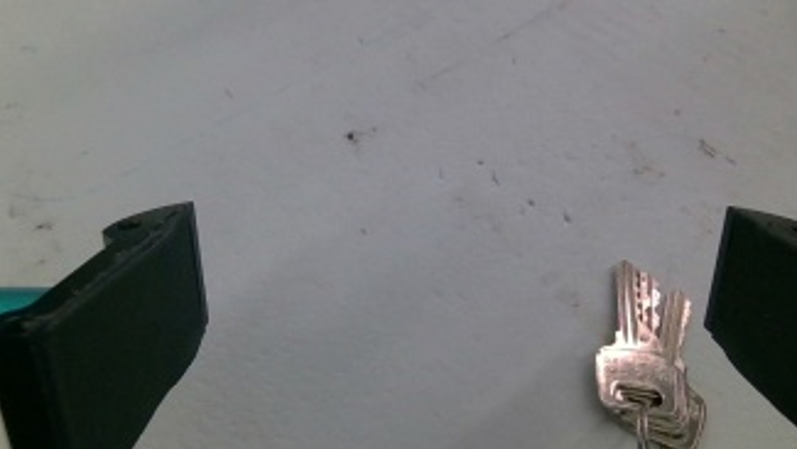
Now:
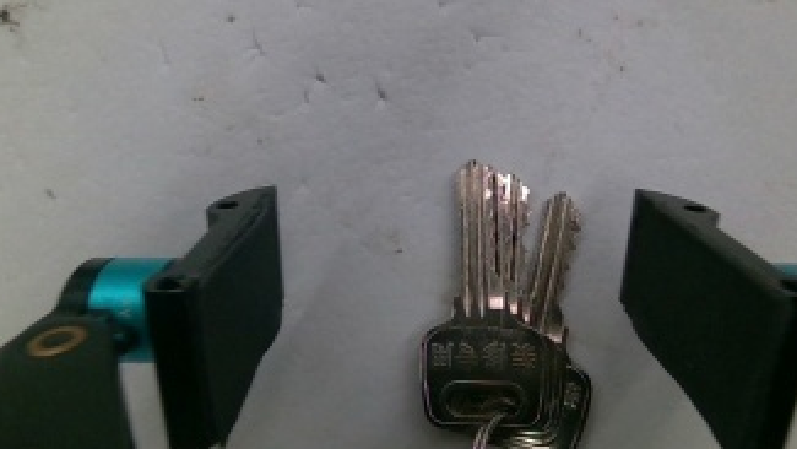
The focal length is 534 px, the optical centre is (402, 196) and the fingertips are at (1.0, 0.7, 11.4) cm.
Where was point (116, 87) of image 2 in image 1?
[410, 184]
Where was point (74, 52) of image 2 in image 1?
[388, 162]
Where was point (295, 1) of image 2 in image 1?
[518, 161]
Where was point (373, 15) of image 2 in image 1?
[563, 177]
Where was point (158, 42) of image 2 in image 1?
[437, 167]
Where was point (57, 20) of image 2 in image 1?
[380, 144]
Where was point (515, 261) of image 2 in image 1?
[652, 320]
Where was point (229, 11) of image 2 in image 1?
[480, 159]
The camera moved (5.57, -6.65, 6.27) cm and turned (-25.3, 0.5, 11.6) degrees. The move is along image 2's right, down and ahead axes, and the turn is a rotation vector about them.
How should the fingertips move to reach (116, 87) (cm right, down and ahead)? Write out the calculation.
Match in image 1: (410, 184)
Lens distortion: small
Corrected for the turn = (410, 184) rotated by (25.3, -0.5, -11.6) degrees = (377, -71)
Shift in x = 377 − 116 = 261 px
Pixels from centre = 377 − 402 = -25 px
Depth = (focal length × move right − pixels from centre × move ahead) / shift = (534 × 5.57 − (-25) × 6.27) / 261 = (2974.38 − (-156.75)) / 261 = 3131.13 / 261 = 12.0 cm
Right of the camera = (x − centre x) × depth / focal length = (116 − 402) × 12.0 / 534 = -6.4 cm
Down from the camera = (y − centre y) × depth / focal length = (87 − 196) × 12.0 / 534 = -2.4 cm
From the fingertips = (right, down, depth) − fingertips = (-6.4, -2.4, 12.0) − (1.0, 0.7, 11.4) = (-7.4, -3.1, 0.6) cm
Between the fingers? no
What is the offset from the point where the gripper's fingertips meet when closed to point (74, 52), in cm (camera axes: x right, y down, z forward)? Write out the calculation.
Match in image 1: (388, 162)
Lens distortion: small
Corrected for the turn = (388, 162) rotated by (25.3, -0.5, -11.6) degrees = (347, -93)
Shift in x = 347 − 74 = 273 px
Pixels from centre = 347 − 402 = -55 px
Depth = (focal length × move right − pixels from centre × move ahead) / shift = (534 × 5.57 − (-55) × 6.27) / 273 = (2974.38 − (-344.85)) / 273 = 3319.23 / 273 = 12.2 cm
Right of the camera = (x − centre x) × depth / focal length = (74 − 402) × 12.2 / 534 = -7.5 cm
Down from the camera = (y − centre y) × depth / focal length = (52 − 196) × 12.2 / 534 = -3.3 cm
From the fingertips = (right, down, depth) − fingertips = (-7.5, -3.3, 12.2) − (1.0, 0.7, 11.4) = (-8.5, -4.0, 0.8) cm
Between the fingers? no
